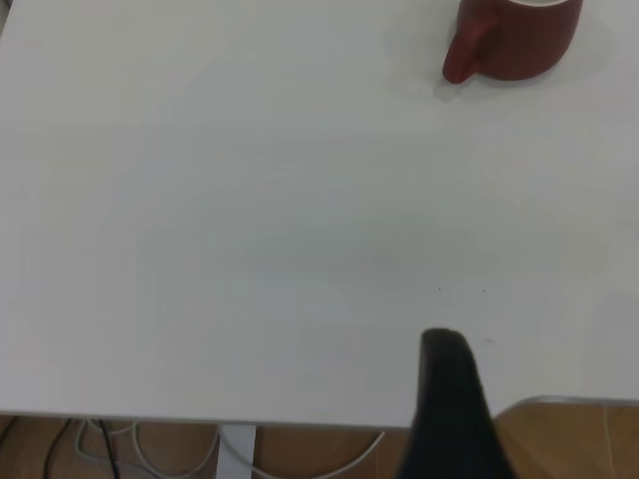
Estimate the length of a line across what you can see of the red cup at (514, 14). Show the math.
Physical size ≈ 8.9 cm
Edge pixels: (461, 0), (573, 31)
Apparent size = √((573 - 461)² + (31 - 0)²) = 116 px
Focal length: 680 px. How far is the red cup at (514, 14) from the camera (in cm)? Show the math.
Depth = focal length × physical size / apparent size = 680 × 8.9 / 116 = 52.2 cm
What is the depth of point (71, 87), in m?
0.565
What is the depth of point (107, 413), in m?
0.454
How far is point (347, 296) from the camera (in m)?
0.486
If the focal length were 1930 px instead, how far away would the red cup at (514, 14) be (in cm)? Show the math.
Depth = focal length × physical size / apparent size = 1930 × 8.9 / 116 = 148.1 cm
